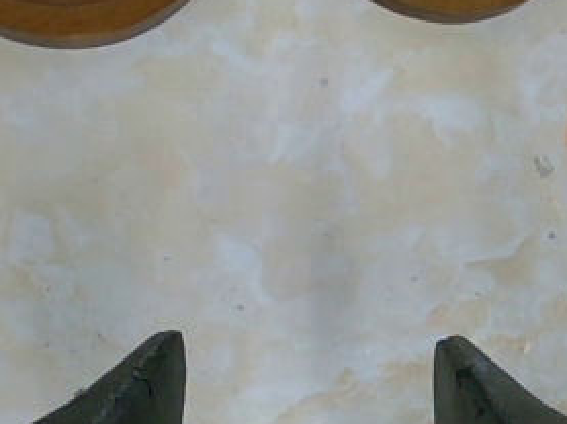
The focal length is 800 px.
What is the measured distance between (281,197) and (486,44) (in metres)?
0.091

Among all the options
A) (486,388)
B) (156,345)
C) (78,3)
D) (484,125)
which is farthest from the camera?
(484,125)

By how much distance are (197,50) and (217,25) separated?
1.1cm

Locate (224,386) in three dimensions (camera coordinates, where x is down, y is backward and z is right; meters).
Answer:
(0.057, -0.258, -0.019)

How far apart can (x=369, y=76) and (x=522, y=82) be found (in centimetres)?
5.6

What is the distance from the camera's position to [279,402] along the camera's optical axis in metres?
0.260

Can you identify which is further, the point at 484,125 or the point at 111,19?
the point at 484,125

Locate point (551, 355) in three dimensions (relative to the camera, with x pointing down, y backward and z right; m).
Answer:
(0.050, -0.275, 0.094)

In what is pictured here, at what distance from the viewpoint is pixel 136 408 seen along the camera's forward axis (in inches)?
4.34

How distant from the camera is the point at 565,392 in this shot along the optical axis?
0.274m

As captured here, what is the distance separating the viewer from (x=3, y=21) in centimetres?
24.8

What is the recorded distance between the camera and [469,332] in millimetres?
271

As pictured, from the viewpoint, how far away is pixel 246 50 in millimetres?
269

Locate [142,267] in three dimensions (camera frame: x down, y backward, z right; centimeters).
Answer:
(1.8, -25.8, -4.5)

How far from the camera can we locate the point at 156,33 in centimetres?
26.5

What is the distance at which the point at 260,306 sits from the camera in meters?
0.262

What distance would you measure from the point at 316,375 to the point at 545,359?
0.082m

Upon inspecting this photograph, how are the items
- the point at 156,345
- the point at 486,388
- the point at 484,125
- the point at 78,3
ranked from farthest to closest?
the point at 484,125, the point at 78,3, the point at 156,345, the point at 486,388

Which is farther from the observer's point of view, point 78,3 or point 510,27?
point 510,27

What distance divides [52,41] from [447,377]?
0.178 meters

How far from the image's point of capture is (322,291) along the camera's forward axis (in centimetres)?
26.5

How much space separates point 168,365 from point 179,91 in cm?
14.6

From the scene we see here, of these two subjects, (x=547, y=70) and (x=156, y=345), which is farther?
(x=547, y=70)
